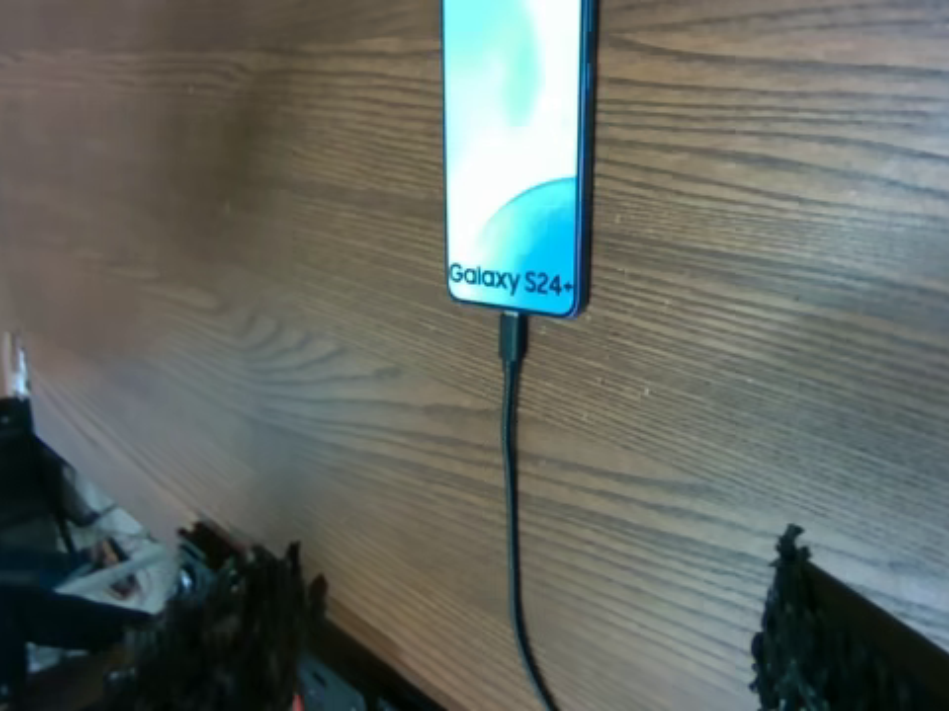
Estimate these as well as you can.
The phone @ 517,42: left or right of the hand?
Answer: left
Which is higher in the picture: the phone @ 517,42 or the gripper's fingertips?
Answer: the phone @ 517,42
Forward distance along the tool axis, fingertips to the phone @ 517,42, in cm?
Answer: roughly 21.6 centimeters
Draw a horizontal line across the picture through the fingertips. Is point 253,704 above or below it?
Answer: below
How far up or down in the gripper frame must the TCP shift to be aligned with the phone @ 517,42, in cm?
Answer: up: 7.8 centimeters
